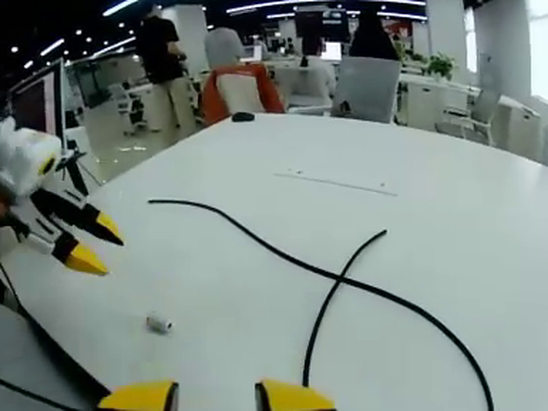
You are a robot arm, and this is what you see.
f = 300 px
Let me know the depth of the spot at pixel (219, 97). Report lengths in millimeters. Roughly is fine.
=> 2450 mm
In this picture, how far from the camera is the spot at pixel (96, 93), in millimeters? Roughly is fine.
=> 4622 mm
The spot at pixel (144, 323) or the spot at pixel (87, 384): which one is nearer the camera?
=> the spot at pixel (87, 384)
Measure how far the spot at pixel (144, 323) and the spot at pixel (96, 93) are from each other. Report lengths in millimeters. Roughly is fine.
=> 5756 mm
